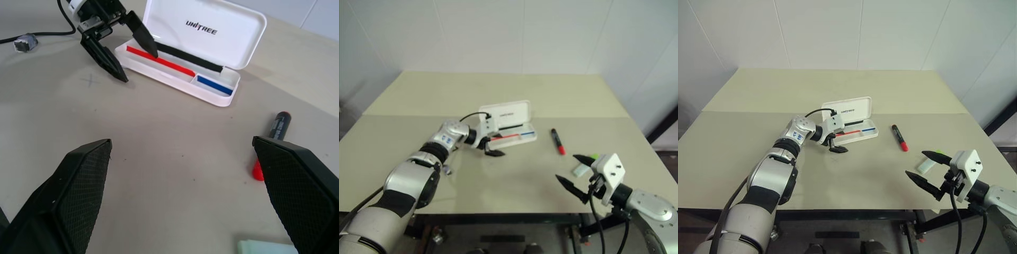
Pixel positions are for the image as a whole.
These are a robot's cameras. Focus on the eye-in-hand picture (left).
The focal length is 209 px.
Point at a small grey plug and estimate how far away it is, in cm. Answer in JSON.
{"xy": [24, 42], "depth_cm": 30.4}
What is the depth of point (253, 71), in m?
0.378
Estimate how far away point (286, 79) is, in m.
0.374
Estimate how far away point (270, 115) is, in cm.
29.6
